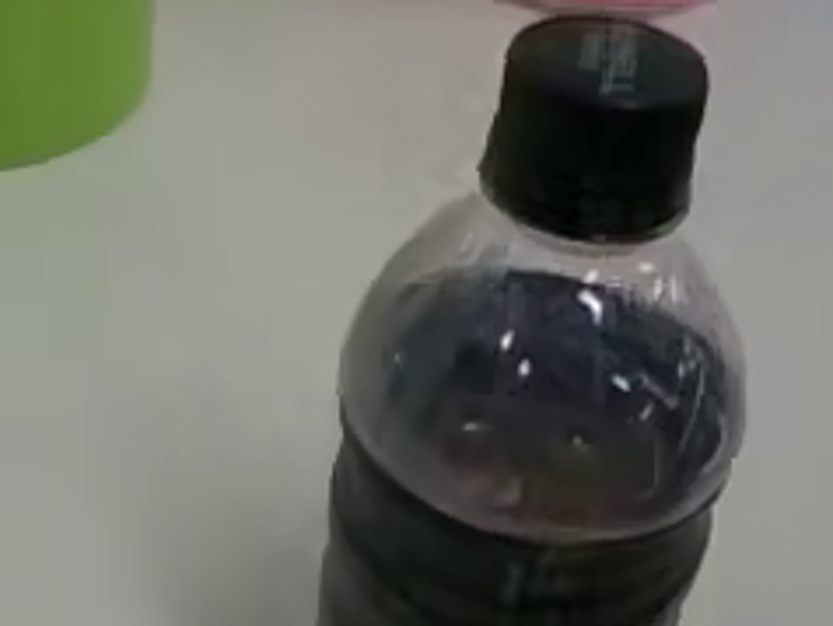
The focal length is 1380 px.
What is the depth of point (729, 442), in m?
0.221
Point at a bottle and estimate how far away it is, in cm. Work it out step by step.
Pixel: (540, 428)
Opposite edges: (340, 446), (723, 484)
Span in pixels = sqrt((723 - 340)**2 + (484 - 446)**2) = 385 px
True span ~ 6.3 cm
Depth = focal length * true span / span in pixels = 1380 * 6.3 / 385 = 22.6 cm
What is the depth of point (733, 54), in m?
0.597
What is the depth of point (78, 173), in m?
0.475
